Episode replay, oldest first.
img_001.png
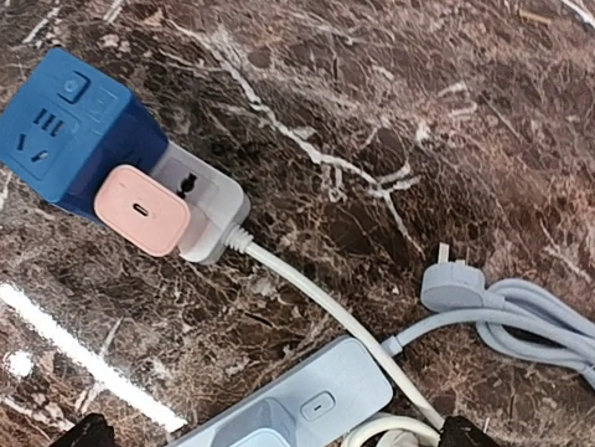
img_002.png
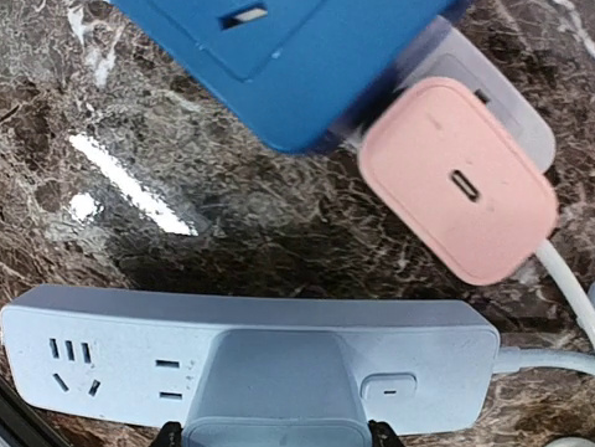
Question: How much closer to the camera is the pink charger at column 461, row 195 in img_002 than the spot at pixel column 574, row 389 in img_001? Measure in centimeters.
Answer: 15.9cm.

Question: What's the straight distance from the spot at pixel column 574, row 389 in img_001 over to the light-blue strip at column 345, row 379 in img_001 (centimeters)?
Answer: 17.5cm.

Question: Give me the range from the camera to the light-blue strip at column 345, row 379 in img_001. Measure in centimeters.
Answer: 21.2cm.

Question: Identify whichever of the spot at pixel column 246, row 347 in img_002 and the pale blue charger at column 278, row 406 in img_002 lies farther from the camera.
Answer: The spot at pixel column 246, row 347 in img_002.

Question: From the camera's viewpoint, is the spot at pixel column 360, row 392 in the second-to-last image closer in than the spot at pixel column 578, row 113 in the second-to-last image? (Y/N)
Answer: Y.

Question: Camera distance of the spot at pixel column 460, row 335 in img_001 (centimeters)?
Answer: 24.3cm.

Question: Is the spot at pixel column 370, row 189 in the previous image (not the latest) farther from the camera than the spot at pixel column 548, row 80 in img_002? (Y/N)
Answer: Y.

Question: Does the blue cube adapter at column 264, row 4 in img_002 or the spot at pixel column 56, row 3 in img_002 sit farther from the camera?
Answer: The spot at pixel column 56, row 3 in img_002.

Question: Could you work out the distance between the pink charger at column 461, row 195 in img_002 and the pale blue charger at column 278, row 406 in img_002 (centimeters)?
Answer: 5.8cm.

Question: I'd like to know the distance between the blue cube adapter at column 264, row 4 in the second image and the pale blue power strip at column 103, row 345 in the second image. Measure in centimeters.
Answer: 11.3cm.

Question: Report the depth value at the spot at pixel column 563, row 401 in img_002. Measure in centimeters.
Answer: 16.1cm.

